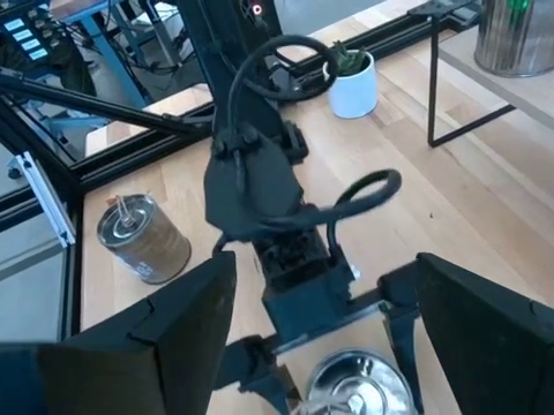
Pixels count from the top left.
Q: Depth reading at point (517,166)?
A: I'd estimate 17.2 in.
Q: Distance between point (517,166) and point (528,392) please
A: About 18.0 in.
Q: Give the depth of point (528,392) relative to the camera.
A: Its depth is about 2.4 in.
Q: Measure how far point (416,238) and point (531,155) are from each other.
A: ~7.3 in
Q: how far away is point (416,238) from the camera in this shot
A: The depth is 16.4 in.
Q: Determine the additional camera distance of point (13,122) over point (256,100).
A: Estimated 9.1 in.
